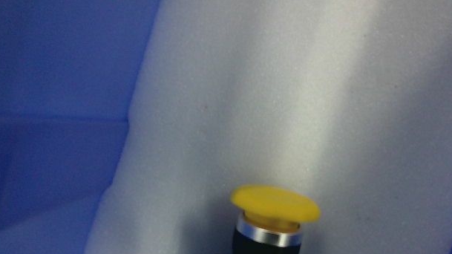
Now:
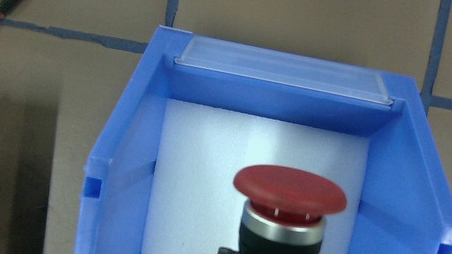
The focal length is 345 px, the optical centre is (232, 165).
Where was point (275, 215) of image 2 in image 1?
moved
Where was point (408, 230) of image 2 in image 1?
out of view
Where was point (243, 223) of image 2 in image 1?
moved
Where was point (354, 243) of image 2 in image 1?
out of view
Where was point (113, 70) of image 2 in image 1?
out of view
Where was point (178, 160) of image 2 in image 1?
out of view
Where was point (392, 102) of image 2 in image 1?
out of view
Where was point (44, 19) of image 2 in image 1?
out of view
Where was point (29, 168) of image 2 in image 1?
out of view
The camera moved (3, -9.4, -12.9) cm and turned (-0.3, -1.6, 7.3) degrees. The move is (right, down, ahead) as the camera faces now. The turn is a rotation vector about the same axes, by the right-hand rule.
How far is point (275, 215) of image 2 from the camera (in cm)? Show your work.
In image 1: it moved, so can't triangulate
Depth by eye ≈ 12.3 cm
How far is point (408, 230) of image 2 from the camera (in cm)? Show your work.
In image 1: out of view, so can't triangulate
Depth by eye ≈ 21.6 cm
